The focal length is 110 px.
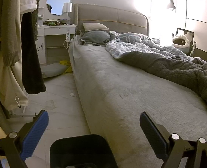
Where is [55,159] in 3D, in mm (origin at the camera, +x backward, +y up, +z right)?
(-349, -300, -177)

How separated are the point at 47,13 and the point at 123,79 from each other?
1754 mm

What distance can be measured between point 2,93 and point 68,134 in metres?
0.50

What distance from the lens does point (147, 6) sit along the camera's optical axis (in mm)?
1986

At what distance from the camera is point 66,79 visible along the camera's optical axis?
137.4cm

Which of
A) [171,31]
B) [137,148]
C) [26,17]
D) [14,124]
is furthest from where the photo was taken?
[171,31]

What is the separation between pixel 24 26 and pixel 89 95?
0.54 m

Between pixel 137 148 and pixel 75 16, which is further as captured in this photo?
pixel 75 16

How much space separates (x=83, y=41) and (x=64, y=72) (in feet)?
1.77

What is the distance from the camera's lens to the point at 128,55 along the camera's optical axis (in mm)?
693

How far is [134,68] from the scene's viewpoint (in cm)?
68.7

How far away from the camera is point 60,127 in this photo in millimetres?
738

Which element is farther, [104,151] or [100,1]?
[100,1]

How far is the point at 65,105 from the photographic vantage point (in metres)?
0.96

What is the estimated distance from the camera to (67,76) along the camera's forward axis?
1456 mm

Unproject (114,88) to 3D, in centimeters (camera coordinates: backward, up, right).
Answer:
(-47.5, -2.0, 4.7)

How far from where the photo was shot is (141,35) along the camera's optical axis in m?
1.70

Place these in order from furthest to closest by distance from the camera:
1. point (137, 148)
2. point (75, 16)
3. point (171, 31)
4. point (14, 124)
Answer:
1. point (171, 31)
2. point (75, 16)
3. point (14, 124)
4. point (137, 148)

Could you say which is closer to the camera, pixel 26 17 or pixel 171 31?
pixel 26 17

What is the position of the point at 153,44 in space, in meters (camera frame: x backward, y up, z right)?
(-1.542, 0.590, 0.763)

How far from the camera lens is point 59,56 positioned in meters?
1.75

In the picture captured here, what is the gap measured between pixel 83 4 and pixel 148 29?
1.40 m

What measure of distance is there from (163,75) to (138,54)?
198 millimetres
